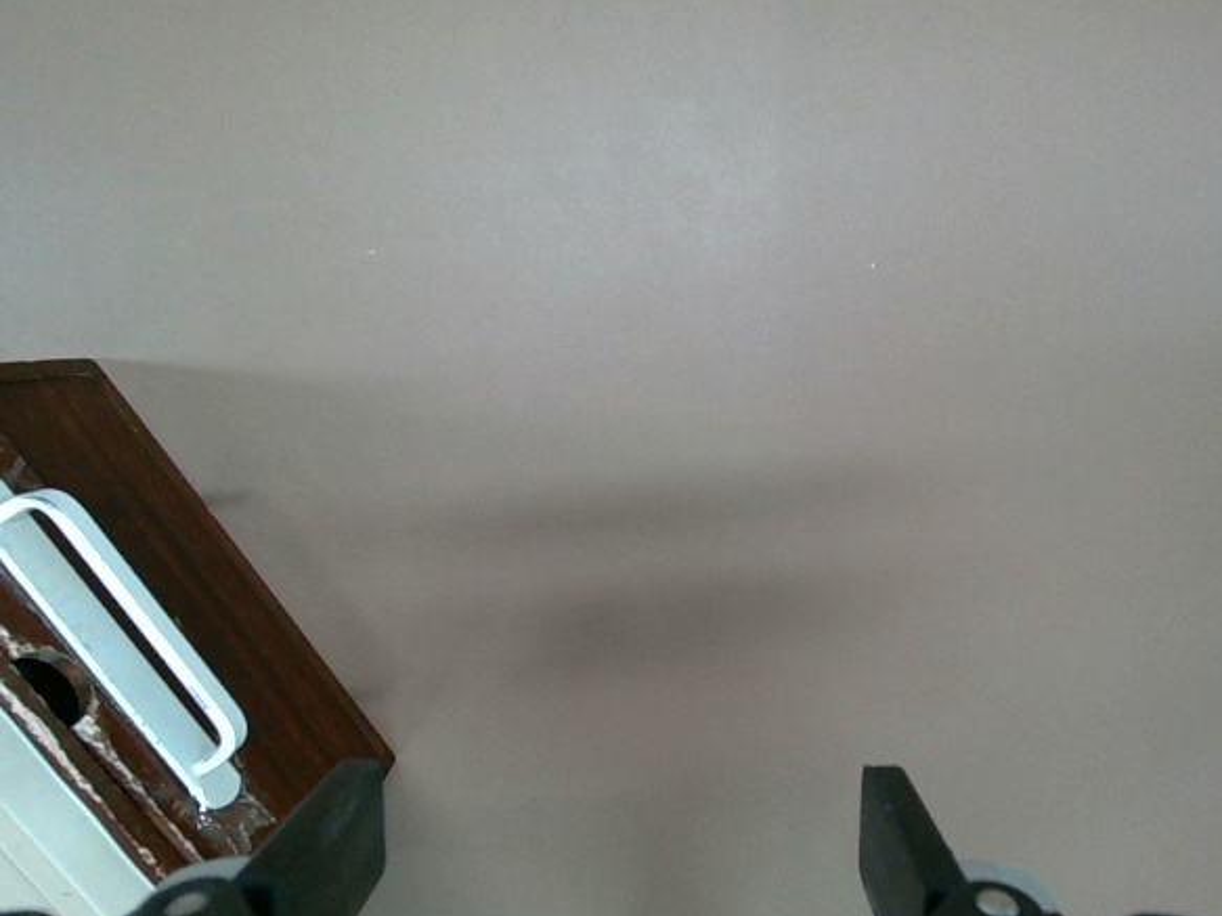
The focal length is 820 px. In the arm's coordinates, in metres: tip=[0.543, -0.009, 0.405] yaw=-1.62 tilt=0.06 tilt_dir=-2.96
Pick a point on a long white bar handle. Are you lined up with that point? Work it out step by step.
Long white bar handle: at (68, 602)
Going straight down, the gripper lands at: (647, 419)
Offset right in the picture ~ -0.303 m
Offset up in the picture ~ -0.068 m
Picture right, in the arm's axes = (cos(yaw), sin(yaw)) = (cos(-1.62), sin(-1.62)) = (-0.049, -0.999)
Picture up, in the arm's axes = (-sin(yaw), cos(yaw)) = (0.999, -0.049)
Move = offset right * picture right + offset up * picture up = -0.303 * (-0.049, -0.999) + (-0.068) * (0.999, -0.049) = (-0.053, 0.306) m
New position = tip + move = (0.543, -0.009) + (-0.053, 0.306) = (0.490, 0.297) m
Distance to move = sqrt((-0.053)**2 + 0.306**2) = 0.311 m
Lined up (within 0.02 m)? 0.311 >= 0.02, so no
